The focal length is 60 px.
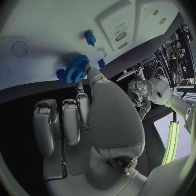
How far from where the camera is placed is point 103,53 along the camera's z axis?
0.406 feet

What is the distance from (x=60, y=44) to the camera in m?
0.065

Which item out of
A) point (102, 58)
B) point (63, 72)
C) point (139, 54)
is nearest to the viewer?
point (63, 72)

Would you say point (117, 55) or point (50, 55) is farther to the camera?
point (117, 55)

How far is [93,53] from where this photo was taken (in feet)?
0.420

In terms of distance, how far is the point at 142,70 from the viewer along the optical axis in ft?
3.946

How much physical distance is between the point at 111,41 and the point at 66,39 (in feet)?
0.273

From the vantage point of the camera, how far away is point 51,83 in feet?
0.541

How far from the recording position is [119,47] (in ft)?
0.427

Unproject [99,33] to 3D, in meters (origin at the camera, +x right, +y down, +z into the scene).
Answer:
(0.004, -0.087, 0.081)

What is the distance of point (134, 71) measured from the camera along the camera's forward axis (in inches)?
51.30

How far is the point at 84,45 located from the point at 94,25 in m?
0.037

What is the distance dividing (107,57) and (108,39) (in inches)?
2.90

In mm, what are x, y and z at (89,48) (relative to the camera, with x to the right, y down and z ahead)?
(-16, -80, 105)

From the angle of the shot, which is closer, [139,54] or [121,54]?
[121,54]

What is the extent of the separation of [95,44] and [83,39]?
0.100 ft

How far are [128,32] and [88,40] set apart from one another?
0.083 m

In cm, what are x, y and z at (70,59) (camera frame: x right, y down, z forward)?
(-5.6, -6.4, 10.8)

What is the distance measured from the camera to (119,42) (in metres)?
0.110

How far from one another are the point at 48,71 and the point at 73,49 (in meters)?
0.069

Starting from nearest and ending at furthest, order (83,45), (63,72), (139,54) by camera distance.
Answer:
(83,45)
(63,72)
(139,54)

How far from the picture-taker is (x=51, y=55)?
0.234 feet
